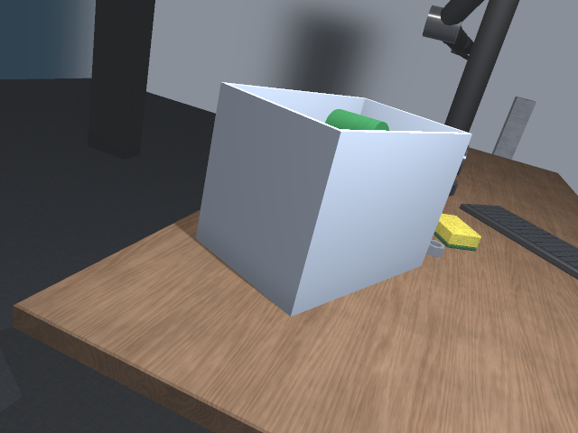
Euclidean the keyboard at (527, 235)–the spot at pixel (451, 225)	222mm
shallower of the sponge at (456, 234) and the spot at pixel (337, 198)	the spot at pixel (337, 198)
farthest of the keyboard at (527, 235) and the spot at pixel (255, 252)	the keyboard at (527, 235)
depth of the spot at pixel (186, 231)	654mm
real distance the spot at pixel (255, 252) to the sponge at (456, 234)	436mm
